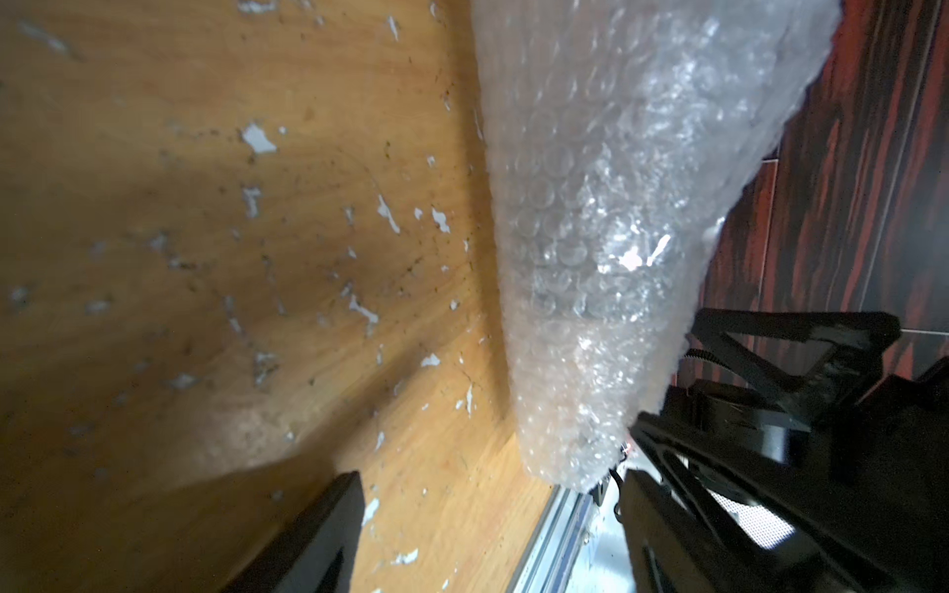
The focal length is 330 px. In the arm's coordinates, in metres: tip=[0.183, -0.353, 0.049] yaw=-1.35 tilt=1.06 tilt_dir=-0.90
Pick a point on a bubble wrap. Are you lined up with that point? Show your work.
Bubble wrap: pixel (640, 100)
Where the gripper would land if lowered straight down: (393, 449)
Offset right in the image ≈ 0.021 m
Offset up in the image ≈ 0.099 m
Image right, in the arm's axes = (cos(yaw), sin(yaw)) = (cos(-1.35), sin(-1.35)) = (0.219, -0.976)
Image up, in the arm's axes = (-sin(yaw), cos(yaw)) = (0.976, 0.219)
Move = offset right · image right + offset up · image up = 0.021 · (0.219, -0.976) + 0.099 · (0.976, 0.219) = (0.101, 0.001) m
New position = tip + move = (0.183, -0.353) + (0.101, 0.001) = (0.284, -0.352) m
Length of the move = √(0.101² + 0.001²) = 0.101 m
Lined up (within 0.02 m)? 0.101 ≥ 0.02, so no
